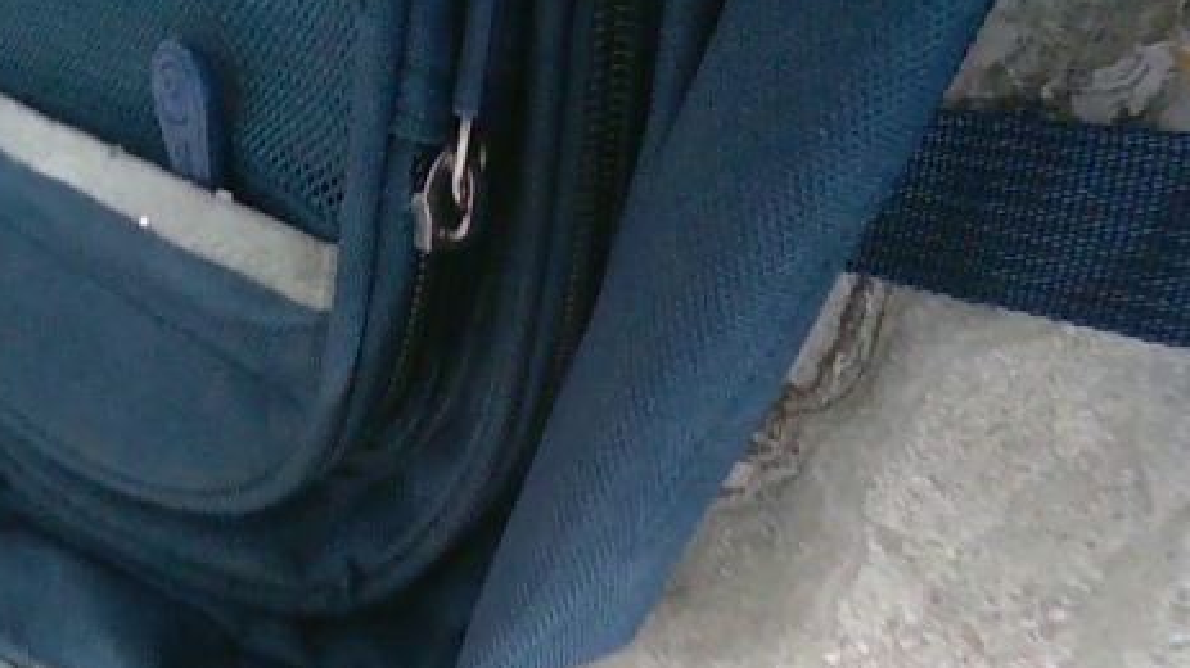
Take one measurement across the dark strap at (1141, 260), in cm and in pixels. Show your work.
Physical span ≈ 2.3 cm
Edges: (1135, 334), (1153, 132)
Span in pixels = √((1153 - 1135)² + (334 - 132)²) = 203 px
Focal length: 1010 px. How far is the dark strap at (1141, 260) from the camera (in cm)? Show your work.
Distance from the camera = focal length × physical span / span in pixels = 1010 × 2.3 / 203 = 11.4 cm
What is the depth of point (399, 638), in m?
0.165
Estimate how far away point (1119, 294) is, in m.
0.120
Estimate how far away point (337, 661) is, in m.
0.168
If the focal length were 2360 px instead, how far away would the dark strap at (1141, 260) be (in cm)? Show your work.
Distance from the camera = focal length × physical span / span in pixels = 2360 × 2.3 / 203 = 26.7 cm
